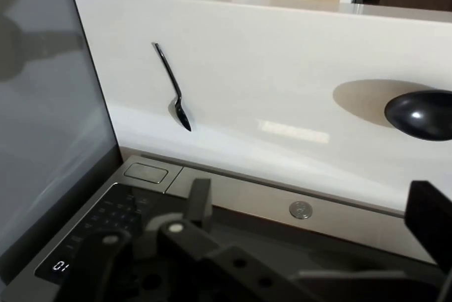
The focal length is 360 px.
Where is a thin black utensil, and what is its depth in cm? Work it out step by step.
Pixel: (180, 113)
Endpoints: (158, 43), (188, 130)
Size in pixels = sqrt((188 - 158)^2 + (130 - 43)^2) = 92 px
True size: about 13.1 cm
Distance from the camera = focal length * true size / size in pixels = 360 * 13.1 / 92 = 51.3 cm
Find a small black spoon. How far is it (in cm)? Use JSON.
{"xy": [436, 115], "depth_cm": 39.0}
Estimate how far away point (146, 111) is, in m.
0.577
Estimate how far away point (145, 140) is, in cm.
62.2
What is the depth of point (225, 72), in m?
0.485
